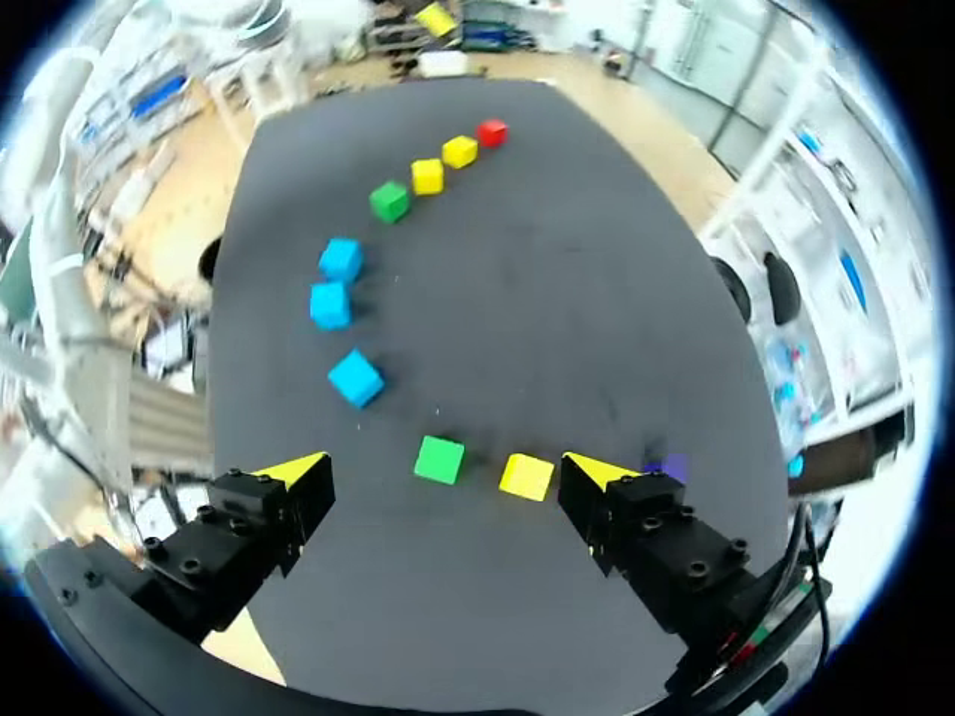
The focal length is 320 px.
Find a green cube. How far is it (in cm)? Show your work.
Location: (439, 461)
Edge pixels: (418, 454), (460, 465)
Size in the image = √((460 − 418)² + (465 − 454)²) = 43 px
True size ≈ 3.1 cm
Distance from the camera = focal length × true size ÷ size in the image = 320 × 3.1 ÷ 43 = 23.1 cm
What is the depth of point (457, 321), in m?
0.290
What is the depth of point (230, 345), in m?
0.270
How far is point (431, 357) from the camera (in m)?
0.276
